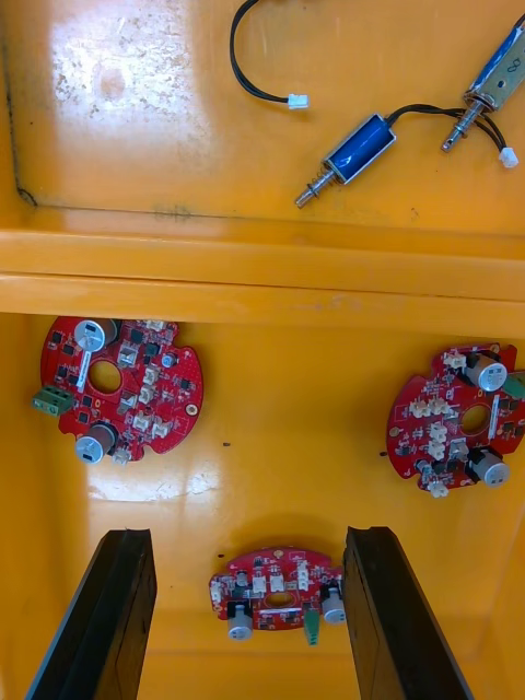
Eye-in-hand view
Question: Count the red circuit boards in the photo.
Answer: Three

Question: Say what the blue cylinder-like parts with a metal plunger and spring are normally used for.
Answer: Pushing or pulling something when powered

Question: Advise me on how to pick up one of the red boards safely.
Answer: Hold it by the edges

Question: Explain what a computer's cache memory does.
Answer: It keeps frequently used data close at hand so the processor can get it quickly.

Question: Is point <105, 328> less than 0.09m from the camera? Reply YES or NO.
Answer: NO.

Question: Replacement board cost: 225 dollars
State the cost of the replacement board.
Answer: The replacement board costs 225 dollars.

